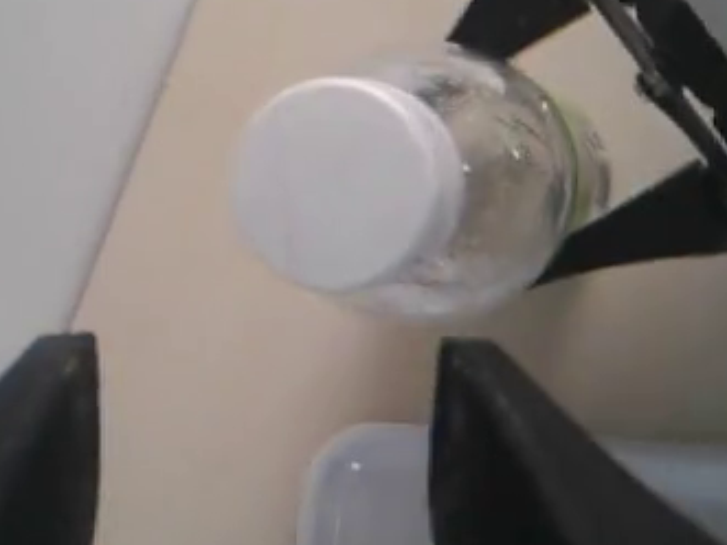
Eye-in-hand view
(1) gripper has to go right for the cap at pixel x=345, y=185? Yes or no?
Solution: Yes
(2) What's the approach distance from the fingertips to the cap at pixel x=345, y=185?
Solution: 2.8 inches more.
